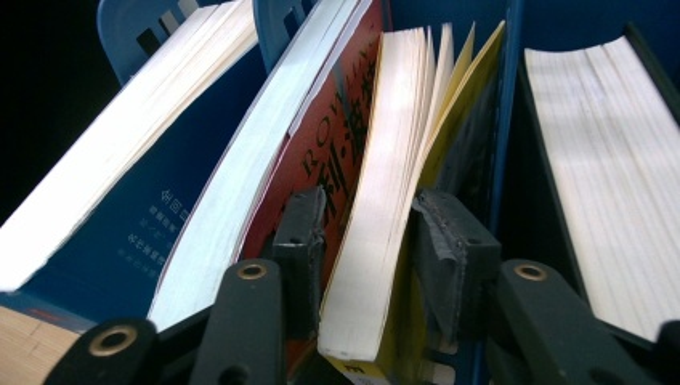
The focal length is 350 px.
Give me the depth of the yellow-covered book @ (x=384, y=209). (in centimeters) Number only.
Answer: 8.9
Quick one: depth of point (x=562, y=92), in centimeters? Number only.
Answer: 13.3
Depth estimate for point (x=366, y=297), please. (in centimeters) Number only.
Answer: 7.8
I need to know which is nearer the camera, point (x=286, y=101) or point (x=590, y=40).
Answer: point (x=286, y=101)
Find the distance between point (x=286, y=101) and the yellow-covered book @ (x=384, y=209). (in centimeters) Number only.
Answer: 5.1
Give me the depth of point (x=117, y=60). (in centimeters) Number only.
Answer: 15.9
From where this photo was taken, how far away is point (x=544, y=225), in centimeters? Number only.
Answer: 11.2
